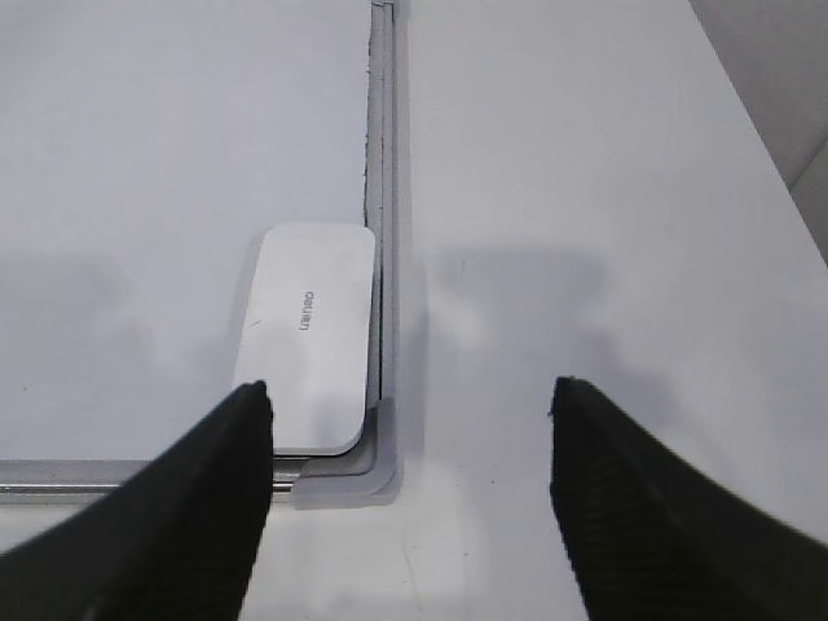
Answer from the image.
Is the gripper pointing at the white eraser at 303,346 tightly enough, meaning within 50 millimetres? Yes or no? no
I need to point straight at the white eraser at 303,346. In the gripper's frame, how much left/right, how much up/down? Left by 4.8 centimetres and down by 7.6 centimetres.
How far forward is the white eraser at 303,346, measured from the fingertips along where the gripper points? Approx. 16.3 centimetres.
